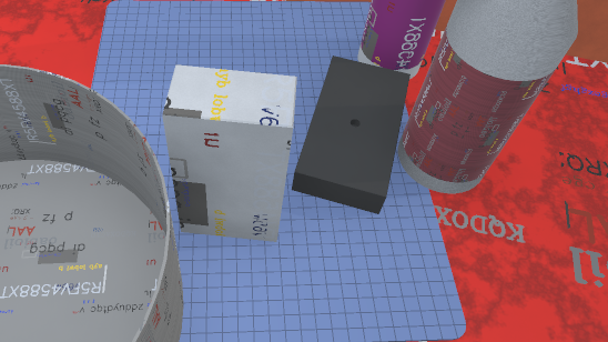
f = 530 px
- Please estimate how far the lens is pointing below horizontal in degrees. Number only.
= 54
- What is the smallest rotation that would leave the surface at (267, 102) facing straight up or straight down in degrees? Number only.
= 0
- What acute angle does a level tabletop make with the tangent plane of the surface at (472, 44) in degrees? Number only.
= 90
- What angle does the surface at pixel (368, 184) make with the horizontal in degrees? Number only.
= 1
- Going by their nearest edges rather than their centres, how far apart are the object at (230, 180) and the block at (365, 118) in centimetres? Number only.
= 1.1
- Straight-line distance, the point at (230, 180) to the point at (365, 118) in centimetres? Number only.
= 14.4
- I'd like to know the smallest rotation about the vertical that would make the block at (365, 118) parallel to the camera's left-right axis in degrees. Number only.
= 76
